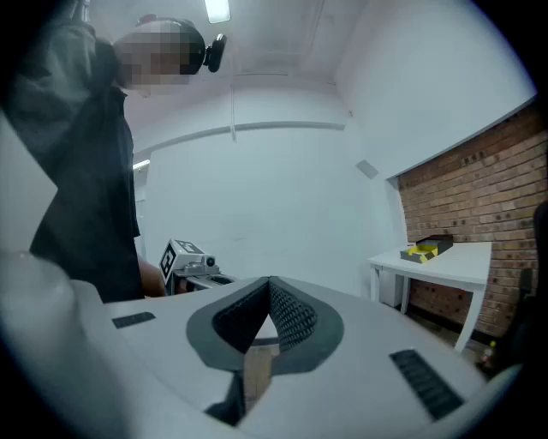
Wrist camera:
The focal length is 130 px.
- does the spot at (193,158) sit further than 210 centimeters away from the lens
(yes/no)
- no
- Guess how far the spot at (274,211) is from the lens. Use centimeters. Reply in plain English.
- The distance from the camera to the spot at (274,211) is 110.1 centimeters.
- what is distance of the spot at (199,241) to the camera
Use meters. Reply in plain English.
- The spot at (199,241) sits 1.037 meters from the camera.
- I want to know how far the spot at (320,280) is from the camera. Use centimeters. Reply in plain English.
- The spot at (320,280) appears at a camera distance of 104.9 centimeters.
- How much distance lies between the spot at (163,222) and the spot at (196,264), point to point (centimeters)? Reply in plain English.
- Taking depth into account, the spot at (163,222) and the spot at (196,264) are 123.6 centimeters apart.
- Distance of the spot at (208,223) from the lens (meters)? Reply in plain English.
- The estimated depth of the spot at (208,223) from the camera is 1.060 meters.
